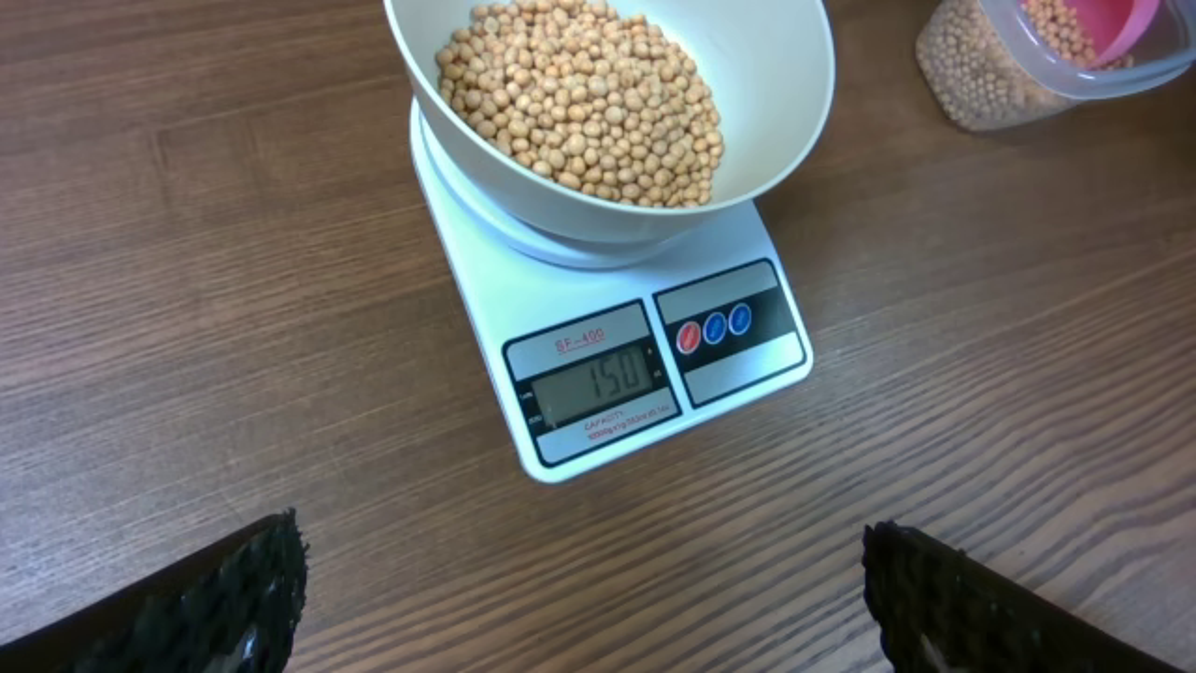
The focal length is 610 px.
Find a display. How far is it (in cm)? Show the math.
Position in the image: (608, 380)
Edge pixels: (540, 405), (645, 366)
Apparent size = sqrt((645 - 540)^2 + (405 - 366)^2) = 112 px
True size ≈ 5.0 cm
Distance = focal length * true size / apparent size = 610 * 5.0 / 112 = 27.2 cm
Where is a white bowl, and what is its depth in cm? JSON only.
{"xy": [757, 45], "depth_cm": 26.3}
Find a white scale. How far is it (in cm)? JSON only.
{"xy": [641, 335], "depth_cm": 27.1}
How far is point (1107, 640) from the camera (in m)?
0.061
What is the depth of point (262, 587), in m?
0.084
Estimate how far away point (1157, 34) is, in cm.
38.2
